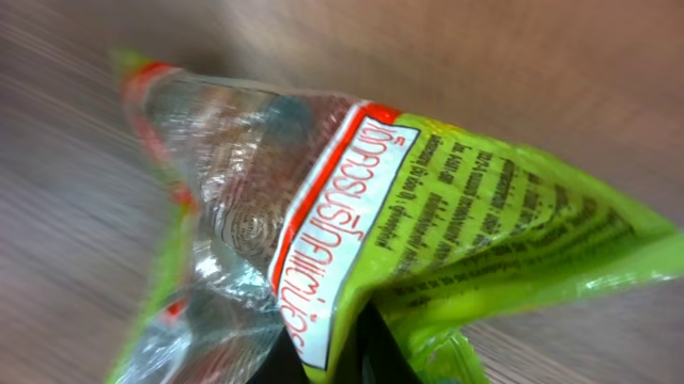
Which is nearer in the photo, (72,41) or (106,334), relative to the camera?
(72,41)

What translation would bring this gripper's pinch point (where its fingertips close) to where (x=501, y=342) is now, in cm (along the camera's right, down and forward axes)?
(6.4, 2.5, 4.0)

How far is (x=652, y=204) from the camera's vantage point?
119 millimetres

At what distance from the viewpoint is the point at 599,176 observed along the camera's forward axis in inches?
4.68

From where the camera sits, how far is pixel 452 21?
0.387ft

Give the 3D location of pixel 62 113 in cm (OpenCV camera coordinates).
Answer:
(-11.6, -3.3, 14.4)

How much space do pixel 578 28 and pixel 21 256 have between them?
0.247 m

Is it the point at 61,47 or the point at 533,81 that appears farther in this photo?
the point at 61,47

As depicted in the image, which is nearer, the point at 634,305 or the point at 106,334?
the point at 634,305

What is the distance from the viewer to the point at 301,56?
127mm

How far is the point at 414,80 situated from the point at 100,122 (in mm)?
127

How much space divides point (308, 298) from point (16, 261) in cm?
17.3

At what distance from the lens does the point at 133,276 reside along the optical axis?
15.3cm

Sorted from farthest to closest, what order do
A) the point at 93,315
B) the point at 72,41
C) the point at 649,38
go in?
the point at 93,315 > the point at 72,41 > the point at 649,38

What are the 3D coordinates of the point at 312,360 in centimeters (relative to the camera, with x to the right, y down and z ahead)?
(-0.5, 3.3, 6.7)

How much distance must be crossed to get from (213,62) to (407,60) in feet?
0.239

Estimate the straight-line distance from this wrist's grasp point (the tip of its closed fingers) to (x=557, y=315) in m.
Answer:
0.091

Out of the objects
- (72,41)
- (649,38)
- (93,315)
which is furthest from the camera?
(93,315)

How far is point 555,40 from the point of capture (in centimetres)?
11.5

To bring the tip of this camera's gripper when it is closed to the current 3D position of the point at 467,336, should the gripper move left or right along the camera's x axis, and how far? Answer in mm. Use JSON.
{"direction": "right", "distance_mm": 51}

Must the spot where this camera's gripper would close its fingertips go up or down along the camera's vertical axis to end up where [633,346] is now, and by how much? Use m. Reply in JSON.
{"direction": "down", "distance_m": 0.023}

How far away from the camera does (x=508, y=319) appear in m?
0.133

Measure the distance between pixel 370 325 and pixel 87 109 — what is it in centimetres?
14.5

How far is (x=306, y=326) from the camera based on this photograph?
6.8cm

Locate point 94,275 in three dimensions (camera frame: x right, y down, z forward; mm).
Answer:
(-111, 39, 156)

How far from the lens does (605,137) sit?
4.62 inches

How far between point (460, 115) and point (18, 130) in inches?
7.21
